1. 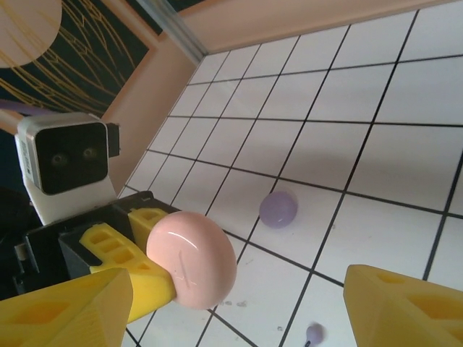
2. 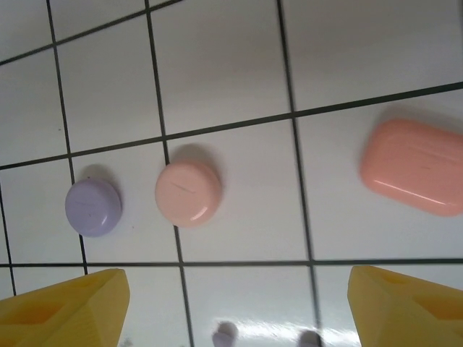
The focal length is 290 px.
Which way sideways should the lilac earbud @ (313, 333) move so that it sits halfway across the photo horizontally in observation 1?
Left.
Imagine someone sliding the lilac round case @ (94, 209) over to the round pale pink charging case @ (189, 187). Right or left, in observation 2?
Right.
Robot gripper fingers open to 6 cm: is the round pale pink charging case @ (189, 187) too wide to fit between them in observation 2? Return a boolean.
False
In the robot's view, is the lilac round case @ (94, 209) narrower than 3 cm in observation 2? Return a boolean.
False
